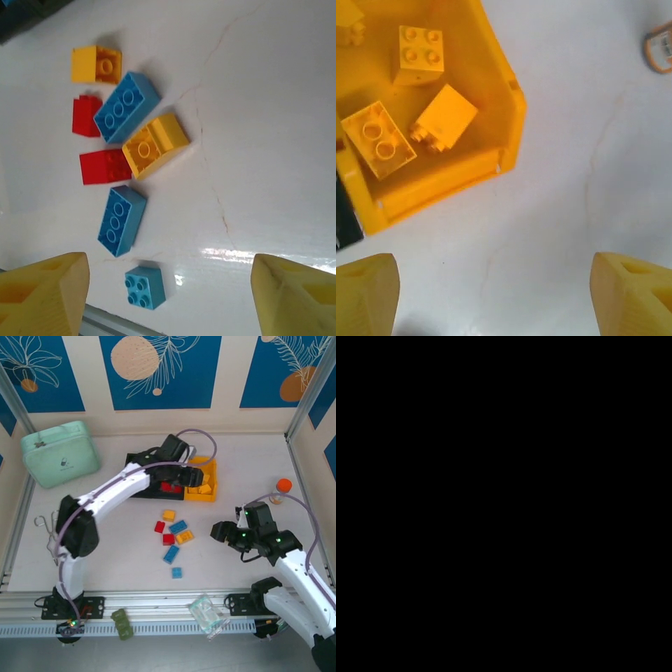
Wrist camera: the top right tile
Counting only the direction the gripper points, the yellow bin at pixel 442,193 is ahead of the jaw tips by 5 in.
